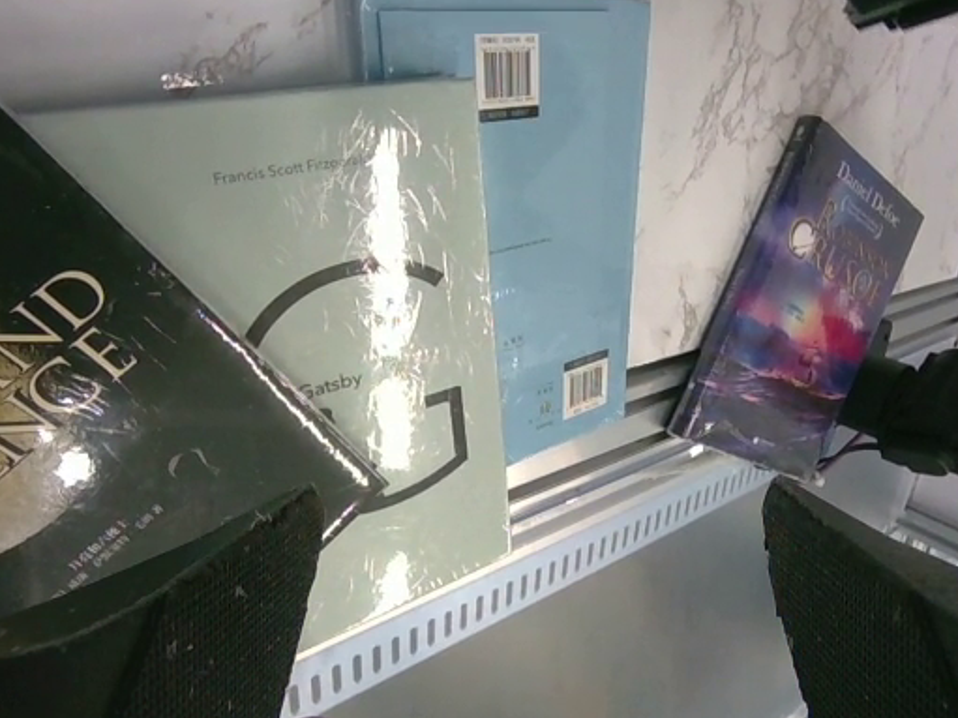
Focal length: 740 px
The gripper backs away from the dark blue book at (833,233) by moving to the left.
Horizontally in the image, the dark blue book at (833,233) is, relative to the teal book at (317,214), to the right.
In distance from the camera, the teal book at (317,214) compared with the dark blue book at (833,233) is closer.
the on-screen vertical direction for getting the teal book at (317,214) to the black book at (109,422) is down
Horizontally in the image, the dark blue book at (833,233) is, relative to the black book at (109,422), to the right.
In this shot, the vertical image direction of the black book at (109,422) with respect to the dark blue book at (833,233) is down.
